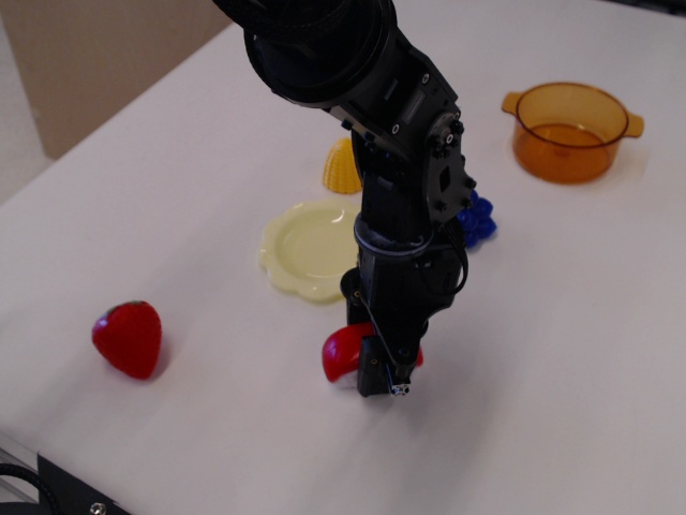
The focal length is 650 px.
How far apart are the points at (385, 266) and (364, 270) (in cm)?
2.9
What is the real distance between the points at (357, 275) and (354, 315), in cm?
3.0
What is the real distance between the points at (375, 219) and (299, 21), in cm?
14.4
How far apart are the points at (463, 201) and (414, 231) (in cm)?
3.1
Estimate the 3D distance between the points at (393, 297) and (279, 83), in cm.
15.2
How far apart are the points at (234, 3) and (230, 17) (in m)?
0.006
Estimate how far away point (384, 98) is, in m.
0.242
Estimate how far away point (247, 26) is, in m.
0.193
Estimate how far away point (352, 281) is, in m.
0.384
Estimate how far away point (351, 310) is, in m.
0.396
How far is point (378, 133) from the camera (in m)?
0.245
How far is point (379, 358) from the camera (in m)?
0.344
